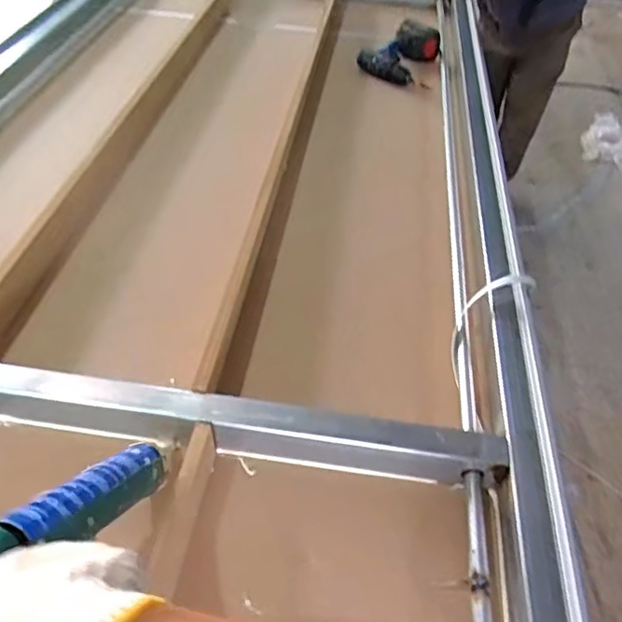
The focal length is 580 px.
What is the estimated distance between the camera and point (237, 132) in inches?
45.75

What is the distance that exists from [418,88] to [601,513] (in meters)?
1.321

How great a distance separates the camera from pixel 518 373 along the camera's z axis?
746mm

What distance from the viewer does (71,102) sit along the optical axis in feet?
4.114

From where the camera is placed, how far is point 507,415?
2.308 ft

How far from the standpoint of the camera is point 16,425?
0.717 m

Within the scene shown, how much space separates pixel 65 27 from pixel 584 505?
1.943 m

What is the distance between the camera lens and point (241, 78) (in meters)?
1.345

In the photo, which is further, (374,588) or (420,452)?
(420,452)

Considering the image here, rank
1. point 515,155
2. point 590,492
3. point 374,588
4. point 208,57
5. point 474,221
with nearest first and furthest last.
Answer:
point 374,588 → point 474,221 → point 208,57 → point 590,492 → point 515,155

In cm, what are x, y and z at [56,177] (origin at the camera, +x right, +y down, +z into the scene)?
(-49.4, -25.9, 113.6)

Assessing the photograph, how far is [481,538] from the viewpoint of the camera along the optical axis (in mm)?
619

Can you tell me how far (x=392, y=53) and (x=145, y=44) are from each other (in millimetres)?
642

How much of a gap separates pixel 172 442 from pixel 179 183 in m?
0.540

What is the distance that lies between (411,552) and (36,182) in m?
0.942

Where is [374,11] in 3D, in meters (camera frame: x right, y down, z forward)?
(0.196, -0.923, 1.802)

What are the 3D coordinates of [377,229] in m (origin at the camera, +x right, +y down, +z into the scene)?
(0.117, -0.143, 1.030)

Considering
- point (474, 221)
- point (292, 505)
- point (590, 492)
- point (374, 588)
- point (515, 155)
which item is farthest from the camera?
point (515, 155)

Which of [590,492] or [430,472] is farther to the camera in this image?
[590,492]

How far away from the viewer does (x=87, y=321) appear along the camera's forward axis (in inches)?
34.58

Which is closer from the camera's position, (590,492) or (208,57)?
(208,57)

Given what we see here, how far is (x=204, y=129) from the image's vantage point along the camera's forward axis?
1198 mm

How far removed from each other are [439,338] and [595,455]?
129.9 centimetres
